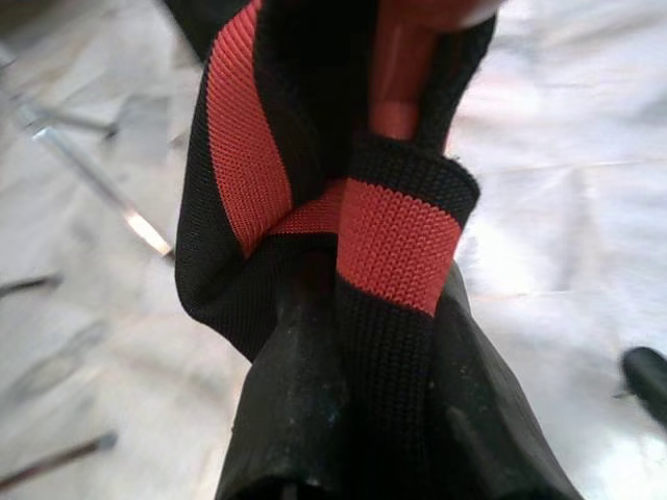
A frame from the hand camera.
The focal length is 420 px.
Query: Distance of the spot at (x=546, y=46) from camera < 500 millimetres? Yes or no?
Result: No
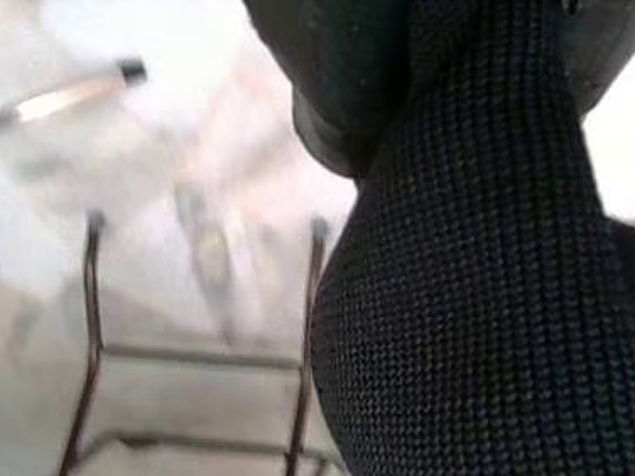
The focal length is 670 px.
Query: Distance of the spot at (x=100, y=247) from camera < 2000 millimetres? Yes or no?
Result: Yes
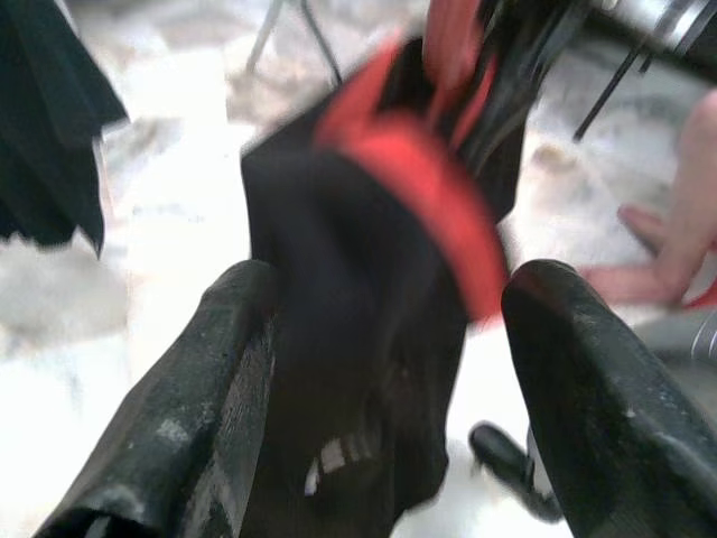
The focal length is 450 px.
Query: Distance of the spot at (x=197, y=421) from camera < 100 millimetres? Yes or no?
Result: Yes
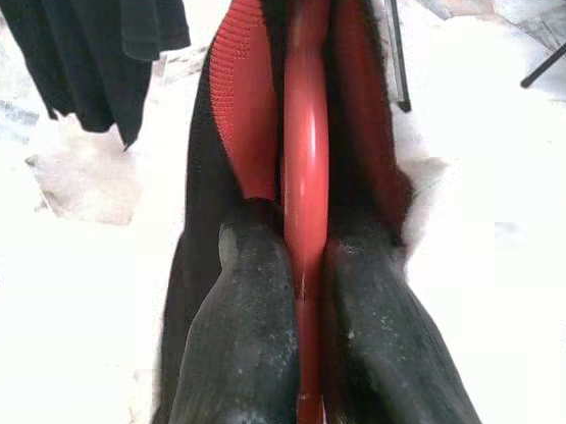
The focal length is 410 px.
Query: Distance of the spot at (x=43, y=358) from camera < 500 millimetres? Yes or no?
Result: No
